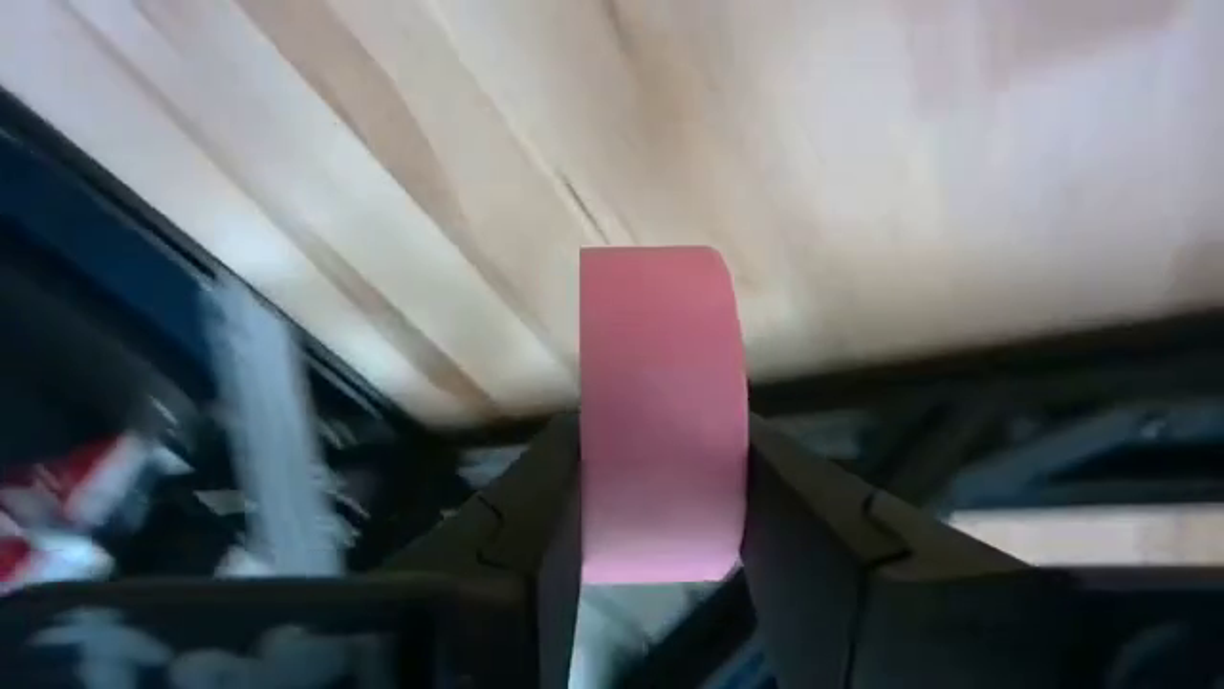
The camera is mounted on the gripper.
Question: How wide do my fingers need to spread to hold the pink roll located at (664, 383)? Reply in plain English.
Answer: I'd say 0.9 inches.

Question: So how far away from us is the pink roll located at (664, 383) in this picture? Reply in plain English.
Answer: Maybe 3.6 inches.

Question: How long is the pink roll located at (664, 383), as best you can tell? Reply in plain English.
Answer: Roughly 2.1 inches.

